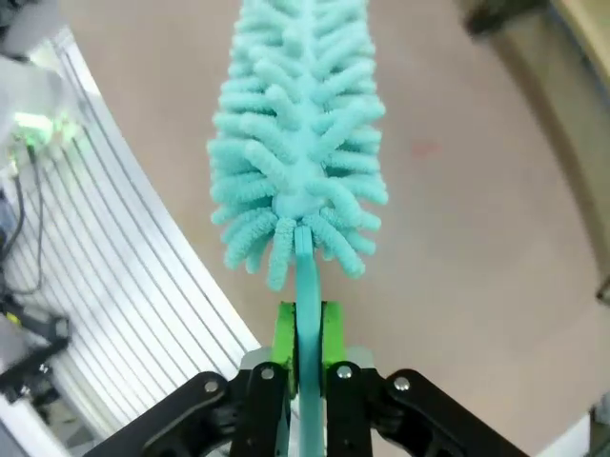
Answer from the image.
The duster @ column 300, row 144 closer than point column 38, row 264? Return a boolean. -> True
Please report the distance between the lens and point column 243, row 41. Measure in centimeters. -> 12.4 centimeters.
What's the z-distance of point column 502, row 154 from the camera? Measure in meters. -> 0.358 meters.
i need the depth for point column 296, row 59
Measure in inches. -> 4.7 inches.
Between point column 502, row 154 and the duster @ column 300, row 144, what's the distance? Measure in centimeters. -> 34.3 centimeters.
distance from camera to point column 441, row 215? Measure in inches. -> 14.4 inches.
